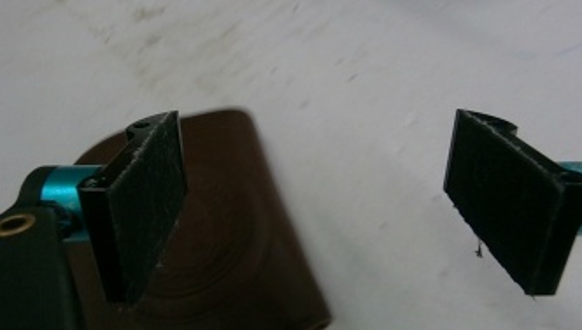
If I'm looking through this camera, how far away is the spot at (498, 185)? About 8.9 centimetres from the camera.
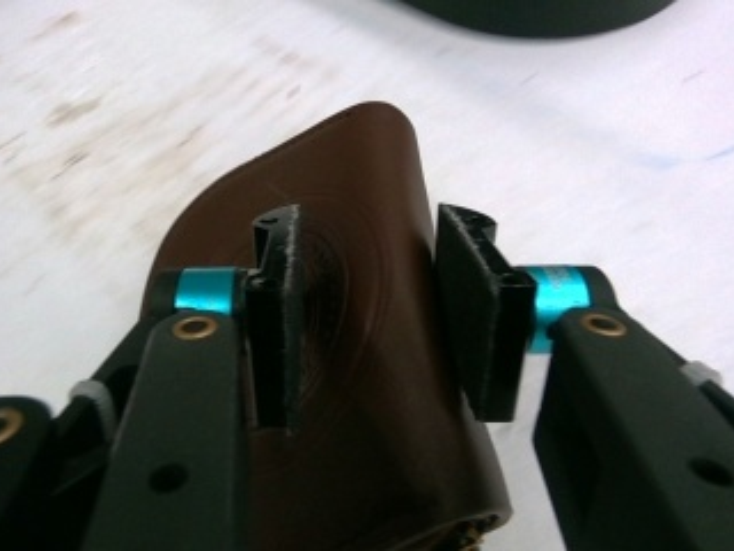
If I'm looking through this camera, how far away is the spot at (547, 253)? About 15.9 centimetres from the camera.
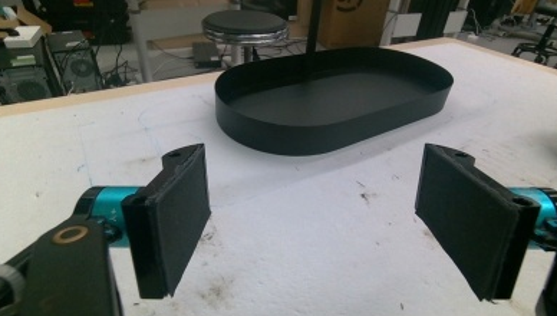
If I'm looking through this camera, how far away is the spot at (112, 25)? About 198.4 centimetres from the camera.
